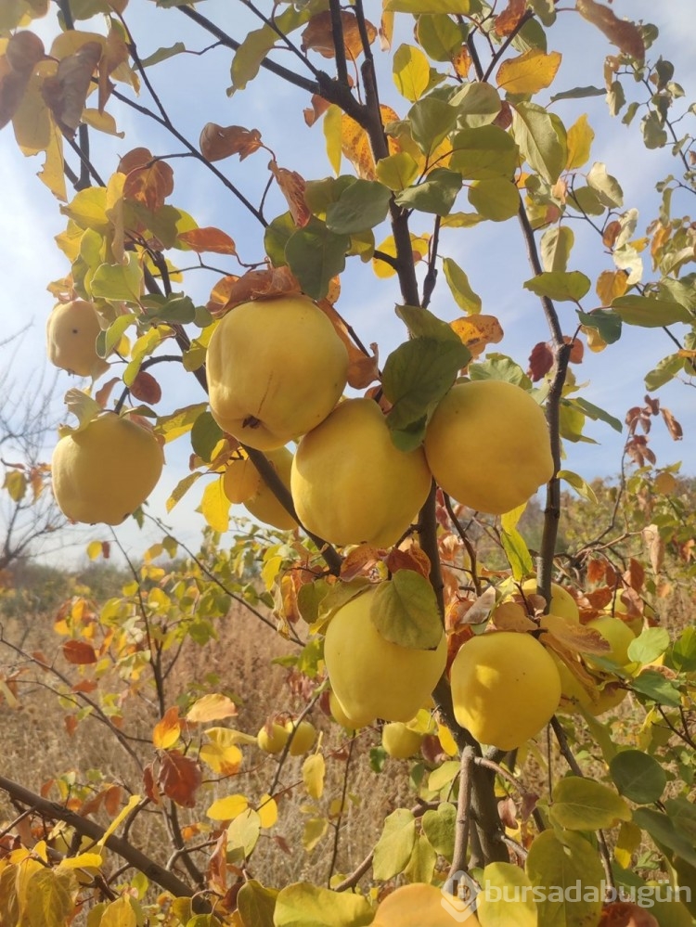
[request] Tell me the distance from the viewpoint to the brown dried leaf at (71, 86).
A. 106.6 cm
B. 232.5 cm
C. 48.9 cm
[reply] C. 48.9 cm
[request] Tell me the distance from the viewpoint to the leaf at (419, 377).
A. 10.9 cm
B. 40.6 cm
C. 5.6 cm
D. 21.0 cm
[reply] B. 40.6 cm
[request] Tell me the distance from the viewpoint to the quince fruit at (275, 370).
A. 39.5 cm
B. 79.7 cm
[reply] A. 39.5 cm
[request] Tell me the distance from the viewpoint to pixel (82, 43).
A. 85.7 cm
B. 52.3 cm
C. 31.9 cm
D. 19.4 cm
[reply] B. 52.3 cm
[request] Tell me the distance from the viewpoint to the yellow leaf at (528, 71).
A. 271.9 cm
B. 54.2 cm
C. 92.8 cm
D. 158.8 cm
[reply] B. 54.2 cm
[request] Tell me the distance from the viewpoint to pixel (254, 374).
A. 40.1 cm
B. 20.8 cm
[reply] A. 40.1 cm
